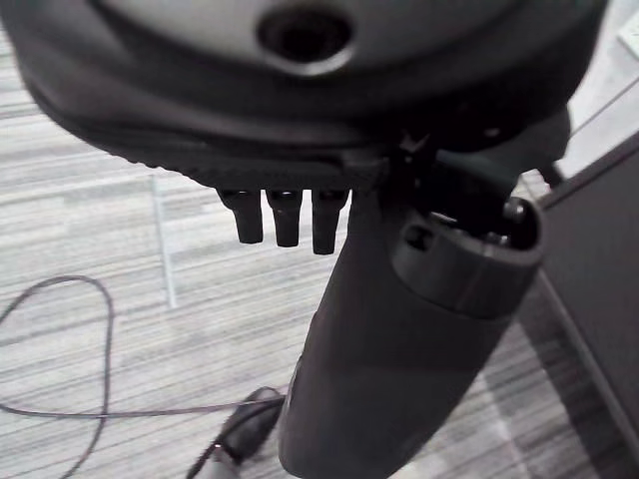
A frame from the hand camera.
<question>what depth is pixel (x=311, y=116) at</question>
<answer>about 5.0 centimeters</answer>
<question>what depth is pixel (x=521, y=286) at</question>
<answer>about 7.0 centimeters</answer>
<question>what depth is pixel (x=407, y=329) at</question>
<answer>about 8.4 centimeters</answer>
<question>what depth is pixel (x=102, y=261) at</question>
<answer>about 63.8 centimeters</answer>
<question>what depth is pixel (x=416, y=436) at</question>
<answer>about 11.7 centimeters</answer>
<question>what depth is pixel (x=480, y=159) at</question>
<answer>about 6.1 centimeters</answer>
